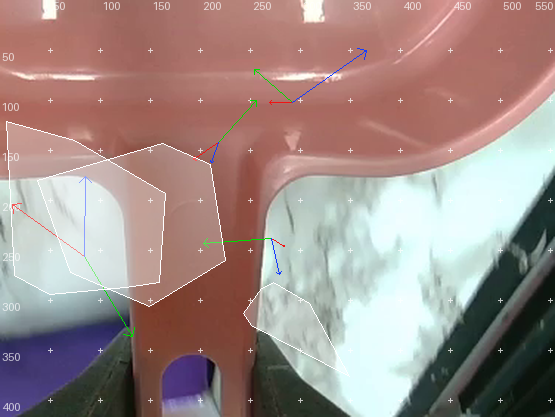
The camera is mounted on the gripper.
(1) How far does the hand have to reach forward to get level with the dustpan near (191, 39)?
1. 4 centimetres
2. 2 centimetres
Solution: 1.
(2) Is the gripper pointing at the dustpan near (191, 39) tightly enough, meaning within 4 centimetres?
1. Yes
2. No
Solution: 2.
